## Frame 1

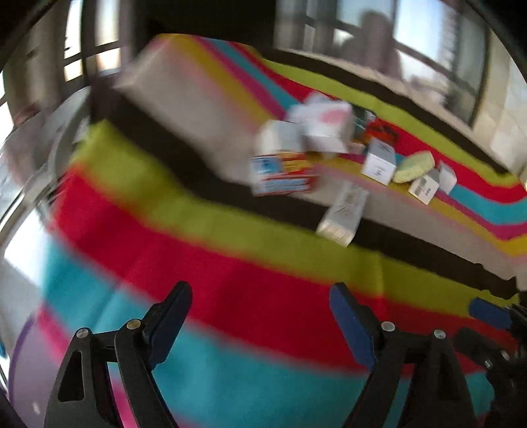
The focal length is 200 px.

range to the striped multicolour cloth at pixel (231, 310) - 13 cm
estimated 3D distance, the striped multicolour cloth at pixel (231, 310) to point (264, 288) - 3 cm
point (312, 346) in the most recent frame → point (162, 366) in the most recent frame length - 10 cm
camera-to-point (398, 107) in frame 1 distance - 30 cm
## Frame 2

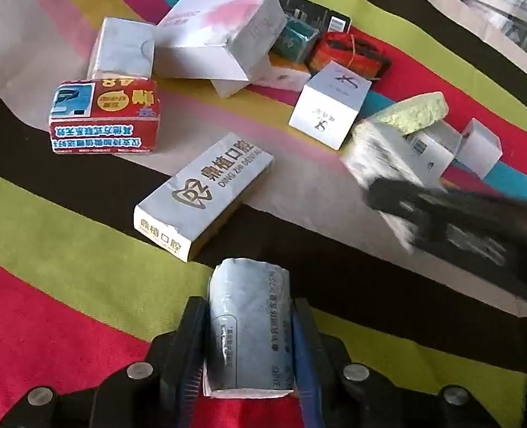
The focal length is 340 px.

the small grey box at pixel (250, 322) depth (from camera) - 10 cm
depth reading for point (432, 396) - 7 cm
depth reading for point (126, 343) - 11 cm
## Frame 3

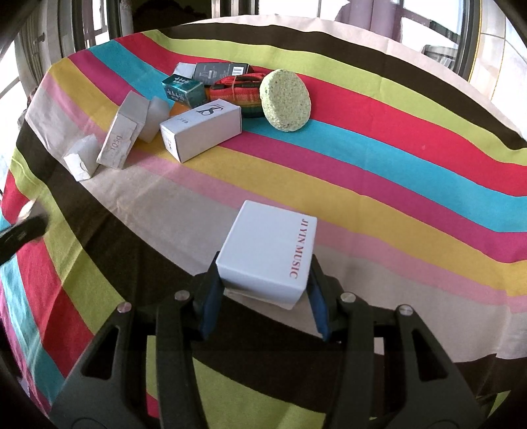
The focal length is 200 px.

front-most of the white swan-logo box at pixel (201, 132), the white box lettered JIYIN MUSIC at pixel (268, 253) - the white box lettered JIYIN MUSIC
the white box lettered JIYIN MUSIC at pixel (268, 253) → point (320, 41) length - 30 cm
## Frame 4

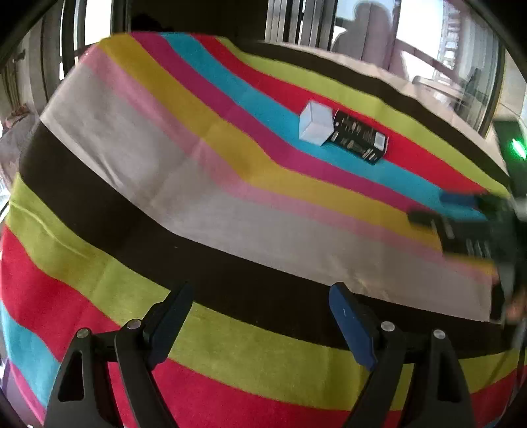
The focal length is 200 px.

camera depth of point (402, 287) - 14 cm
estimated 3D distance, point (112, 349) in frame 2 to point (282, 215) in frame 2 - 11 cm
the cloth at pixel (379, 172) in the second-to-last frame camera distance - 19 cm
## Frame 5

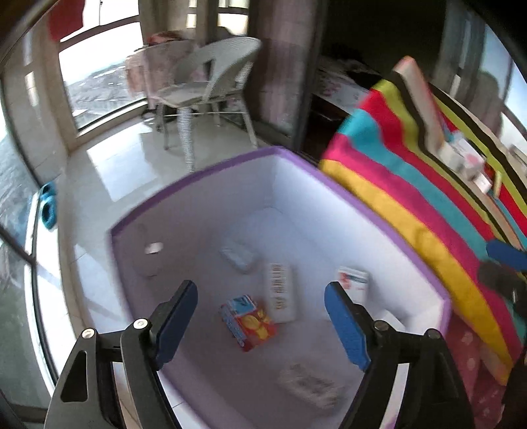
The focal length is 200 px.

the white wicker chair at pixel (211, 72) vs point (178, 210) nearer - point (178, 210)
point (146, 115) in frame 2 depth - 16 cm
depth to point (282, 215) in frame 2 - 18 cm
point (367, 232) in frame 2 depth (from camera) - 19 cm
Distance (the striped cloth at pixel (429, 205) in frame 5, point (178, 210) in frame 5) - 29 cm
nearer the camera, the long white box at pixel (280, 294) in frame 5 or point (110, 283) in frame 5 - the long white box at pixel (280, 294) in frame 5
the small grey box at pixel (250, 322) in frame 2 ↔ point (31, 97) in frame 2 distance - 19 cm
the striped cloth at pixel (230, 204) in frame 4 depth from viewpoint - 18 cm
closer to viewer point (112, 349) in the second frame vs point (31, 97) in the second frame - point (112, 349) in the second frame
